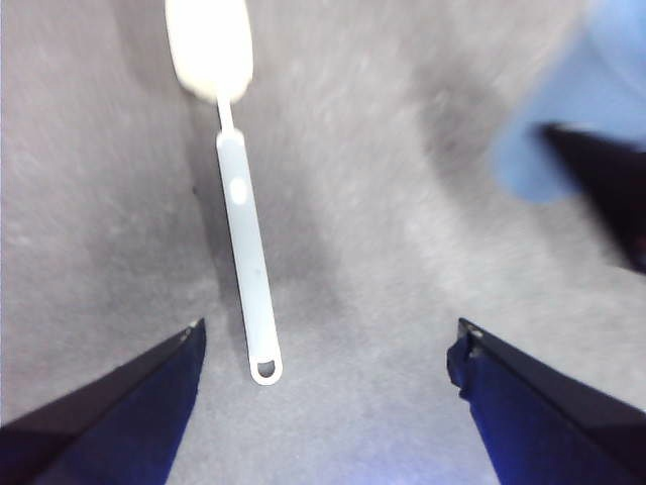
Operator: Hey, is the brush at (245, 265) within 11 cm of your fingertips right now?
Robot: no
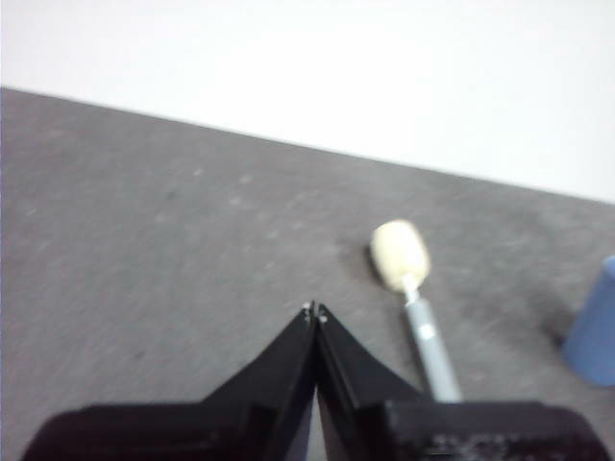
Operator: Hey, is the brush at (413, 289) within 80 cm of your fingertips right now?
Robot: yes
